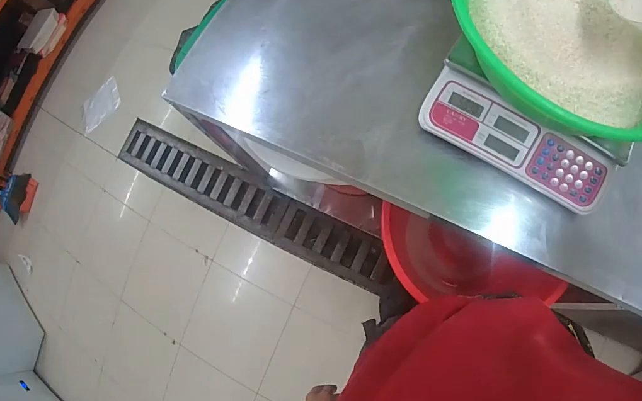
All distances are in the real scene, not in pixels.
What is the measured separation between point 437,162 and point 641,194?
0.40 m

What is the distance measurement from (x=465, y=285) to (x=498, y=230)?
53.4cm

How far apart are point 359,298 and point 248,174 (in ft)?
2.23

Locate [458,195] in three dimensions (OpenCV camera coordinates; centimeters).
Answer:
(22.2, -1.0, 60.0)

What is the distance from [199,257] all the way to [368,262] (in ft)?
2.33

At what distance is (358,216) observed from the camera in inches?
54.77

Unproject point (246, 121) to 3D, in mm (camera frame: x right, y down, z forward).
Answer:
(-142, -146, 702)

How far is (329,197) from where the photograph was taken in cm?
139.9

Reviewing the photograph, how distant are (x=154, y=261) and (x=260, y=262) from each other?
21.27 inches

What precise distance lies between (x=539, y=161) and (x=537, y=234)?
123 millimetres

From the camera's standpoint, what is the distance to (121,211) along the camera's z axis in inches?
68.11

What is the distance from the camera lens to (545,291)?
0.81 metres

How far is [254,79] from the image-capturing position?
2.385ft

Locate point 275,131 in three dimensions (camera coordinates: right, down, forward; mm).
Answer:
(-84, -122, 684)

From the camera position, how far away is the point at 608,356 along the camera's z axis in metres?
1.05

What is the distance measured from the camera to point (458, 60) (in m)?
0.53

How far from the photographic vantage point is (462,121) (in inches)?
22.07

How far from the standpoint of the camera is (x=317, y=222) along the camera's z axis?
1.51 meters
